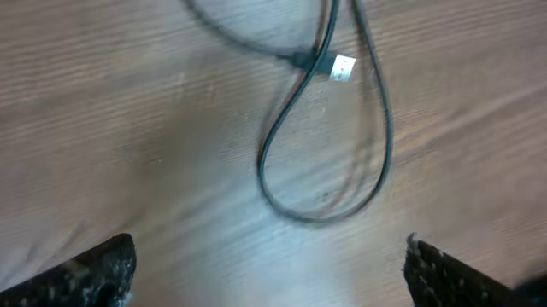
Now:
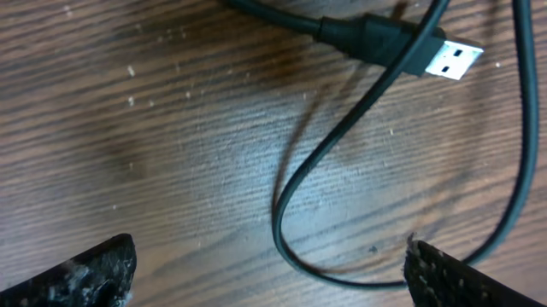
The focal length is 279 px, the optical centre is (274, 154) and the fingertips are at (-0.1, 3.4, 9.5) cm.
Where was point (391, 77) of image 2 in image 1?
[309, 75]
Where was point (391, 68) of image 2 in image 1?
[309, 71]
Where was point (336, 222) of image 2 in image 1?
[299, 172]
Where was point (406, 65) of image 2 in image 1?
[317, 68]
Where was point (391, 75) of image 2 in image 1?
[309, 74]
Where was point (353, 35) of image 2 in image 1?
[292, 57]
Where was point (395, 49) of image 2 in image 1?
[314, 61]
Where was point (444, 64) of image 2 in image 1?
[340, 67]
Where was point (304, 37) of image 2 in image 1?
[271, 57]
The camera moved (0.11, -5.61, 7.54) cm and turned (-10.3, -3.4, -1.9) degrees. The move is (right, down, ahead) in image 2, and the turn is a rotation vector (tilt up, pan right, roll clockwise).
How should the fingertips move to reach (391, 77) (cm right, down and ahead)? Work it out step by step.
Match in image 1: (309, 75)
Lens distortion: small
With the camera's turn undone = (309, 75) rotated by (10.3, 3.4, 1.9) degrees = (333, 18)
Disparity in y = 18 - 77 = -59 px
Pixels from centre = 18 - 154 = -136 px
Depth = (focal length * move down - pixels from centre * move ahead) / disparity = (279 * (-5.61) - (-136) * 7.54) / (-59) = (-1565.19 - (-1025.44)) / (-59) = -539.75 / (-59) = 9.1 cm
Right of the camera = (x - centre x) * depth / focal length = (391 - 274) * 9.1 / 279 = 3.8 cm
Down from the camera = (y - centre y) * depth / focal length = (77 - 154) * 9.1 / 279 = -2.5 cm
Offset = (right, down, depth) - fingertips = (3.8, -2.5, 9.1) - (-0.1, 3.4, 9.5) = (3.9, -5.9, -0.4) cm
Would the fingertips close on that exact spot? no
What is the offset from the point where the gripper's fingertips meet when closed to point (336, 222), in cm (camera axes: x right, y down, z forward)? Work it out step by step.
Match in image 1: (299, 172)
Lens distortion: small
With the camera's turn undone = (299, 172) rotated by (10.3, 3.4, 1.9) degrees = (316, 123)
Disparity in y = 123 - 222 = -99 px
Pixels from centre = 123 - 154 = -31 px
Depth = (focal length * move down - pixels from centre * move ahead) / disparity = (279 * (-5.61) - (-31) * 7.54) / (-99) = (-1565.19 - (-233.74)) / (-99) = -1331.45 / (-99) = 13.4 cm
Right of the camera = (x - centre x) * depth / focal length = (336 - 274) * 13.4 / 279 = 3.0 cm
Down from the camera = (y - centre y) * depth / focal length = (222 - 154) * 13.4 / 279 = 3.3 cm
Offset = (right, down, depth) - fingertips = (3.0, 3.3, 13.4) - (-0.1, 3.4, 9.5) = (3.1, -0.1, 3.9) cm
Would the fingertips close on that exact spot? no
